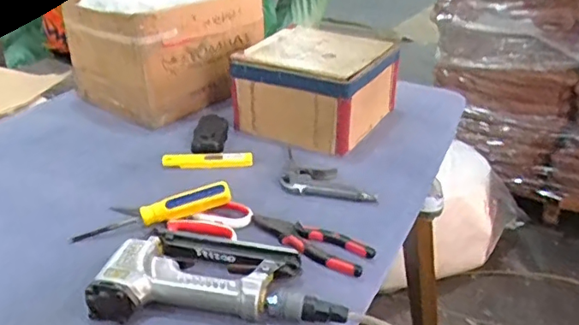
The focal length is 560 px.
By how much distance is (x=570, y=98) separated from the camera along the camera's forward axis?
5.766ft

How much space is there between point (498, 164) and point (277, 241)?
151.4cm

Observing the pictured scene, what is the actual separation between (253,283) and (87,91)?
658 mm

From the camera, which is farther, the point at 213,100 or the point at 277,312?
the point at 213,100

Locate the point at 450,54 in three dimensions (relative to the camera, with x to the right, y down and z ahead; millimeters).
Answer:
(585, -393, 2042)

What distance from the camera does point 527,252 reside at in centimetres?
186.4

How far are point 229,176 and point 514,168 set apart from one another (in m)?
1.42

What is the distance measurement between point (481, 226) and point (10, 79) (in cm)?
149.4

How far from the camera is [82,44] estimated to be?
1.00 metres

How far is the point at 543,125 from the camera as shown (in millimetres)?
1823

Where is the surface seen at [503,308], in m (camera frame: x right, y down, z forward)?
(0.625, 0.427, 1.648)

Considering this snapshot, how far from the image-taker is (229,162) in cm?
84.1

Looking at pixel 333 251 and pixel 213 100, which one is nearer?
pixel 333 251

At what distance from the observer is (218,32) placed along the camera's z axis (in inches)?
39.55

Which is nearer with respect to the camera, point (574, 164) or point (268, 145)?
point (268, 145)

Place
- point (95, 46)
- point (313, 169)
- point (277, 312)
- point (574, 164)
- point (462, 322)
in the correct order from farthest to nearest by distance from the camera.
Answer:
1. point (574, 164)
2. point (462, 322)
3. point (95, 46)
4. point (313, 169)
5. point (277, 312)

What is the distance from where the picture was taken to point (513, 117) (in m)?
1.85

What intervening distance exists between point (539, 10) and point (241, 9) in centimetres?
119.5

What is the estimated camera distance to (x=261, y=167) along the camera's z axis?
84.5 cm

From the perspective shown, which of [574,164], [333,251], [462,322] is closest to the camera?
[333,251]

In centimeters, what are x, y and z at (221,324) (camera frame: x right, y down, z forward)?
(-6.9, 16.4, 57.1)

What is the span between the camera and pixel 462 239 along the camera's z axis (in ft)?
5.73

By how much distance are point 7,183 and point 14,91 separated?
98.4 cm
